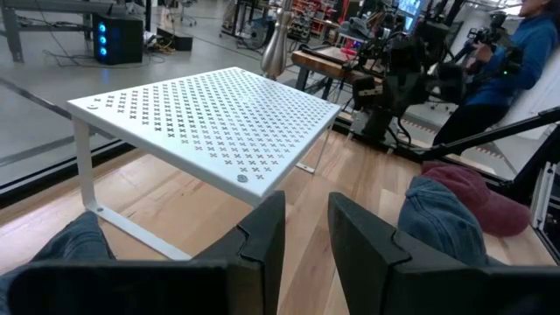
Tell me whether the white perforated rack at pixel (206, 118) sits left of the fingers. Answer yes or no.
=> yes
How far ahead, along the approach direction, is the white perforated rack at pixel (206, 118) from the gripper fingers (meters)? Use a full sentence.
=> Only counting the approach direction, the white perforated rack at pixel (206, 118) is forward of the fingertip plane by 0.221 m.
